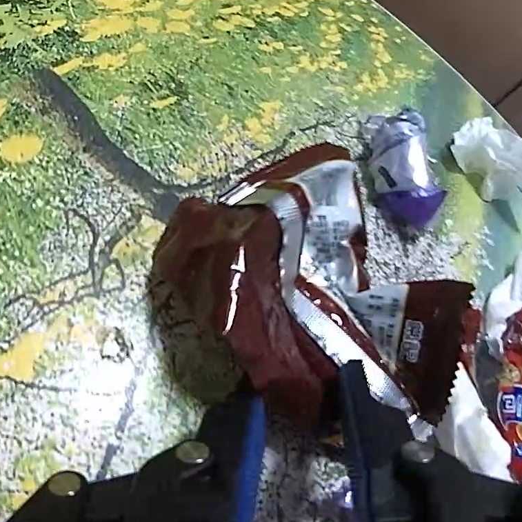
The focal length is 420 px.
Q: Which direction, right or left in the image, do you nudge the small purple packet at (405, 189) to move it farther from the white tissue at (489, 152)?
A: left
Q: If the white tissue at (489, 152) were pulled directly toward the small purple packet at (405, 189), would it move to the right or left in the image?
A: left
